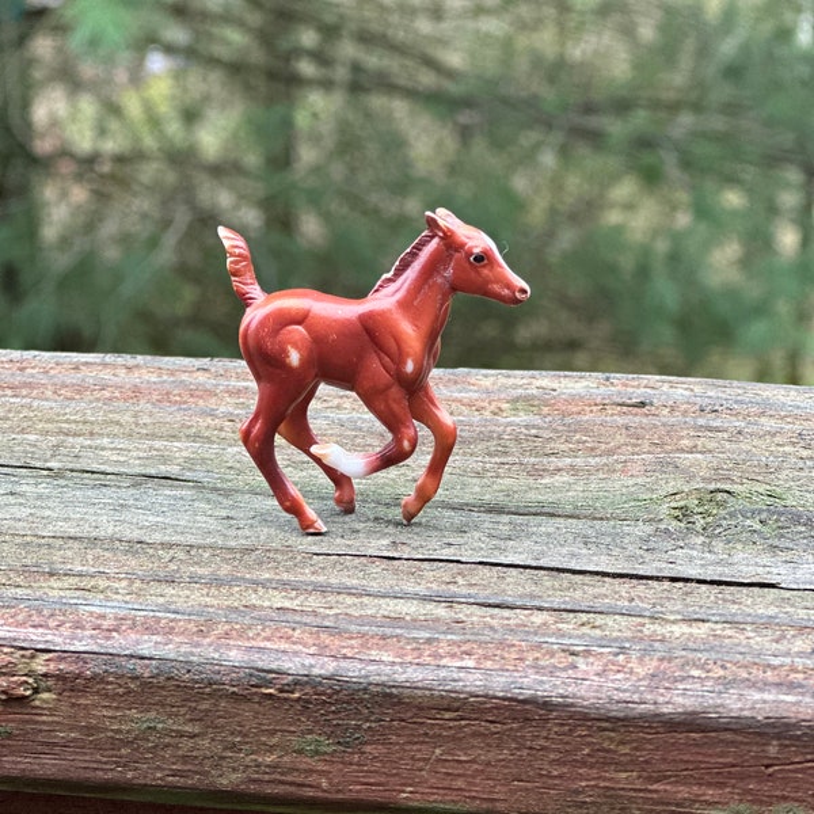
Of the point at (627, 489) and the point at (603, 643), which lies nearer to the camera? Answer: point at (603, 643)
Need depth of the chestnut horse figurine at (362, 358) from the camera. Measure in centimeters. Roughly is fine. Number only. Answer: 31
Which sits in front relative to the camera, the point at (200, 447) or the point at (487, 574)? Answer: point at (487, 574)
